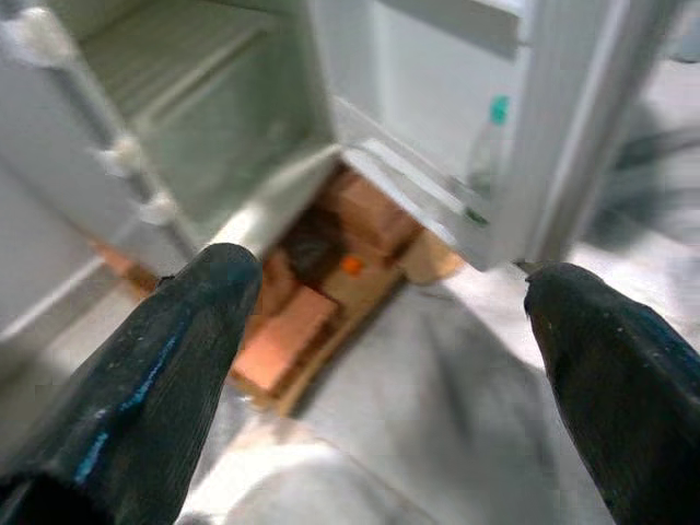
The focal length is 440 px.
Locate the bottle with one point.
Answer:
(490, 149)

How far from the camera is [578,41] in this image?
0.359m

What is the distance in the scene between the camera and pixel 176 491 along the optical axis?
0.068m

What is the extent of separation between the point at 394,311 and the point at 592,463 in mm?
824

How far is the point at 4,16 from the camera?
0.330m

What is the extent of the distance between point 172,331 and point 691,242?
44.37 inches

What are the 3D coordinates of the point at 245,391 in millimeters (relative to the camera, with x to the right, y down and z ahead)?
(-199, 249, 836)

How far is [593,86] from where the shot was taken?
1.281ft

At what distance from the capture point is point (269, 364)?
79.0 cm

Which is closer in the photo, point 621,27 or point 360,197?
point 621,27

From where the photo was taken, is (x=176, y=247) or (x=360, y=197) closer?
(x=176, y=247)

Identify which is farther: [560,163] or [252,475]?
[252,475]

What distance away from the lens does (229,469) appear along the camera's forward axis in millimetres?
767

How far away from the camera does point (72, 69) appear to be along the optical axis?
13.66 inches

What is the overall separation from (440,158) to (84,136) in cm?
45.3

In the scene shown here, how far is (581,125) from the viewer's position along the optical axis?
42.0 centimetres

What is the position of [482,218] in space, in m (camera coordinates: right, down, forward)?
(0.159, -0.050, 0.528)

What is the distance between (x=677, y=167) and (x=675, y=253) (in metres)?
0.255
